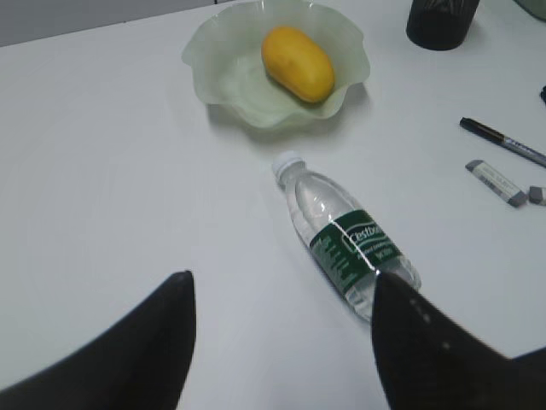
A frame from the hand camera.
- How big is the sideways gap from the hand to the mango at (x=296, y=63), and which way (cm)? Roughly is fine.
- right 2 cm
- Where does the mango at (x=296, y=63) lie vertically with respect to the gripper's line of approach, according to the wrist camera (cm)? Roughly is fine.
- up 4 cm
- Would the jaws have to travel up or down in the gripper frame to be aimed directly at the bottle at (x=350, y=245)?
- down
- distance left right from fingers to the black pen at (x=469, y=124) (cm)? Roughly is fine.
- right 21 cm
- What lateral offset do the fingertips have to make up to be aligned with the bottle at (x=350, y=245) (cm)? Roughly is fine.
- right 6 cm
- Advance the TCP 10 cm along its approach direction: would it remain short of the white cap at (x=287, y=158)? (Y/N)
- Y
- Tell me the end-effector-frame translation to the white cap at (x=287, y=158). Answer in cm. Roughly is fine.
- right 1 cm, down 5 cm and forward 30 cm
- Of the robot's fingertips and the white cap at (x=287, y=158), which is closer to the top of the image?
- the white cap at (x=287, y=158)
